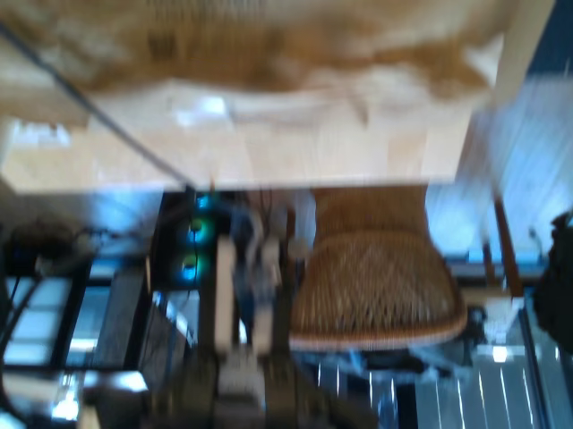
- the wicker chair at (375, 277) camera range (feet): 4.8
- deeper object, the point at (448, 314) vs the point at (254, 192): point at (254, 192)
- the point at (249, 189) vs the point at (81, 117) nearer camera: point at (81, 117)
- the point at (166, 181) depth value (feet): 2.4
